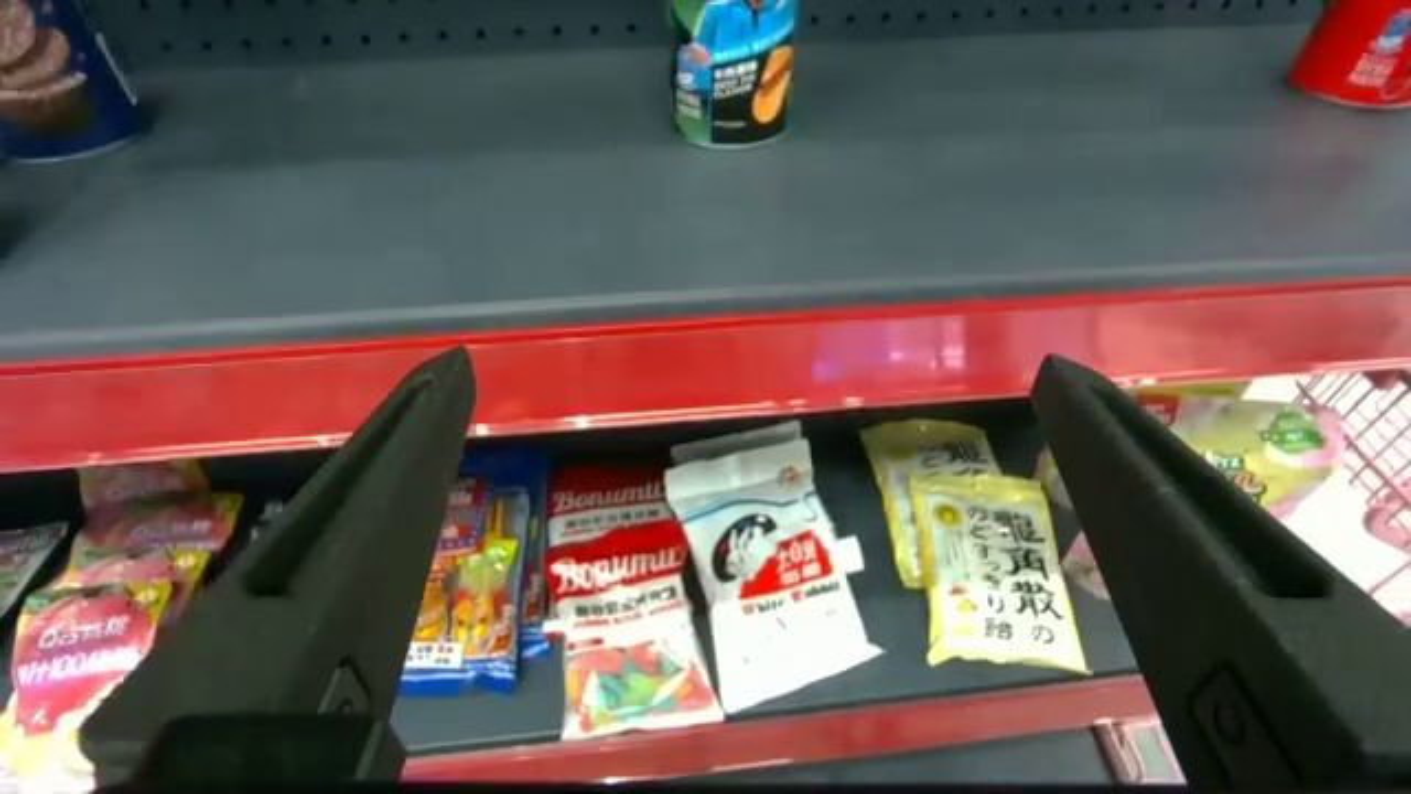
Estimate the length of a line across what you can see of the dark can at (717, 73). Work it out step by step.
Real size ≈ 6.1 cm
Endpoints: (671, 73), (792, 73)
Size in the image = 792 - 671 = 121 px
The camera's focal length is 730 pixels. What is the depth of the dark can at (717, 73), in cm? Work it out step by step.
Depth = focal length * real size / size in the image = 730 * 6.1 / 121 = 36.8 cm
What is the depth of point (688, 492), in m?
0.662
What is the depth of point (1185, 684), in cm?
8.9
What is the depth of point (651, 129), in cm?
39.3
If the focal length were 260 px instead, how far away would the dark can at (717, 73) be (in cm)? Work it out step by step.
Depth = focal length * real size / size in the image = 260 * 6.1 / 121 = 13.1 cm
